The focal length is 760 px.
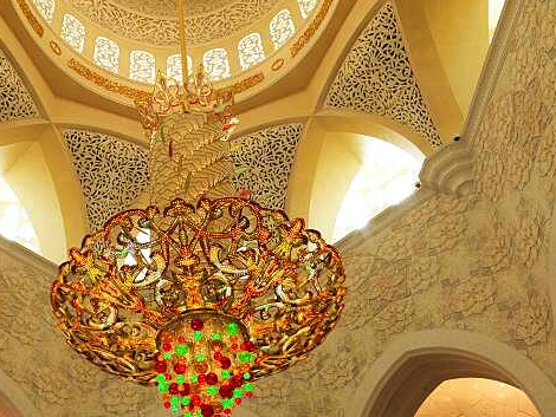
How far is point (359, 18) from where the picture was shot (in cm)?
849

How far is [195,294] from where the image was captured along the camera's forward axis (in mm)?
4375

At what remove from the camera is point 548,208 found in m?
6.60

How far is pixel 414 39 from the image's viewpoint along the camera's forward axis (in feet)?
26.9

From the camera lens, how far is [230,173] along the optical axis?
5.23 m

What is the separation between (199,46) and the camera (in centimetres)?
1013

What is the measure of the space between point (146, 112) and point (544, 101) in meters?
3.33

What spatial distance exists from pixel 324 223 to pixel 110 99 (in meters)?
2.98

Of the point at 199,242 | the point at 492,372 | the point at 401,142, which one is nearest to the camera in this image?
the point at 199,242

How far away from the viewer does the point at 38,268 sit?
7.90 metres

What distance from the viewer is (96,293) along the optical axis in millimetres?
4551

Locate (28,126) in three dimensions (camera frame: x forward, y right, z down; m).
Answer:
(8.49, -2.83, -0.93)

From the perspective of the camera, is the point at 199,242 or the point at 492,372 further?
the point at 492,372

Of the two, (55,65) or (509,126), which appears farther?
(55,65)

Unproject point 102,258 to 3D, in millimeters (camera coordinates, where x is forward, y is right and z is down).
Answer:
(4612, -1091, 308)

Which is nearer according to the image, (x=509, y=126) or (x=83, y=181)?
(x=509, y=126)

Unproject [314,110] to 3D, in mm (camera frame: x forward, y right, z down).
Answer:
(8985, 404, -1131)

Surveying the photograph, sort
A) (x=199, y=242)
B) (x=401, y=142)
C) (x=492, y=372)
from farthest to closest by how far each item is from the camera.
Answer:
(x=401, y=142) → (x=492, y=372) → (x=199, y=242)

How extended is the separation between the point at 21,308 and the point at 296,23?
475cm

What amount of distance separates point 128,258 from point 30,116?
178 inches

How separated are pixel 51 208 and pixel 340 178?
137 inches

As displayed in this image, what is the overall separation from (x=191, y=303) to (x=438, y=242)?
3.90 m

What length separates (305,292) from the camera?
15.3 ft
